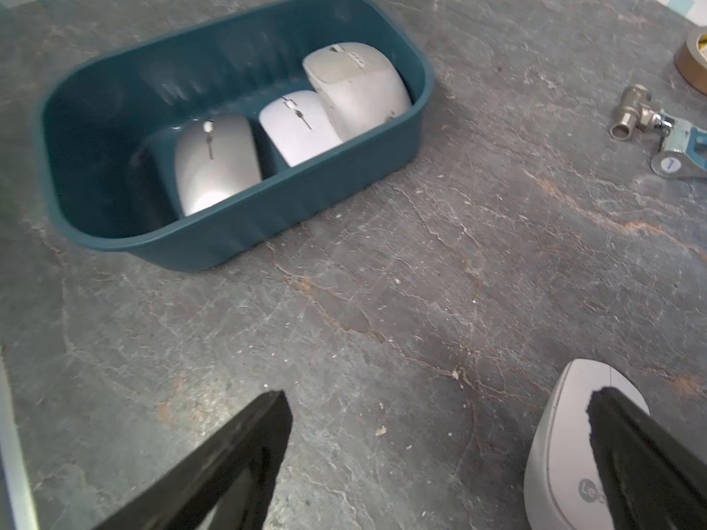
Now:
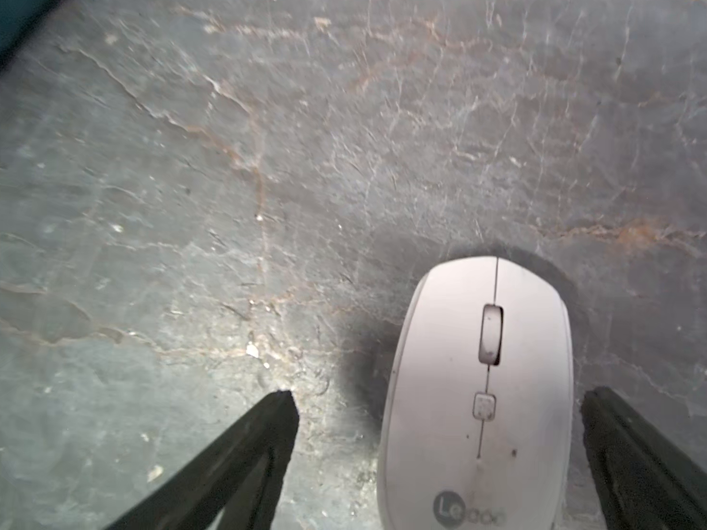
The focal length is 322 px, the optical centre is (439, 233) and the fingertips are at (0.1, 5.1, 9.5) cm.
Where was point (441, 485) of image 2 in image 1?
[583, 476]
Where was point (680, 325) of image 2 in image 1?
out of view
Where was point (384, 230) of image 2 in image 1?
[541, 331]
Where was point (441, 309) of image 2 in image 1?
[581, 384]
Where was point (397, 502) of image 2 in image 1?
[555, 479]
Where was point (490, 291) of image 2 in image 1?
[609, 381]
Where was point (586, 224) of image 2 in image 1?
[655, 367]
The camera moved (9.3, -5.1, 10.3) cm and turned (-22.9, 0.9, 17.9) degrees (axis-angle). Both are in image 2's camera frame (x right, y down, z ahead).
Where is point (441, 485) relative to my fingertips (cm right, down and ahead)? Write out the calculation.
Match in image 1: (583, 476)
Lens distortion: small
With the camera's turn undone = (583, 476) rotated by (22.9, -0.9, -17.9) degrees = (594, 272)
Shift in y = 272 - 485 = -213 px
Pixels from centre = 272 - 233 = 39 px
Depth = (focal length * move down - pixels from centre * move ahead) / shift = (322 * (-5.1) - 39 * 10.3) / (-213) = (-1642.2 - 401.7) / (-213) = -2043.9 / (-213) = 9.6 cm
Right of the camera: about 0.1 cm
Down from the camera: about 7.0 cm
Offset = (right, down, depth) - fingertips = (0.1, 7.0, 9.6) - (0.1, 5.1, 9.5) = (0.0, 1.9, 0.1) cm
If I closed now, would that point be between the fingertips? maybe
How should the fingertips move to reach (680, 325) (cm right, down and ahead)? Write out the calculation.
Match in image 1: out of view, so can't triangulate
Estimated depth: about 12.5 cm
Right of the camera: about 9.4 cm
Down from the camera: about 3.3 cm
Offset = (right, down, depth) - fingertips = (9.4, 3.3, 12.5) - (0.1, 5.1, 9.5) = (9.3, -1.8, 3.0) cm
If I closed now, would that point be between the fingertips? no
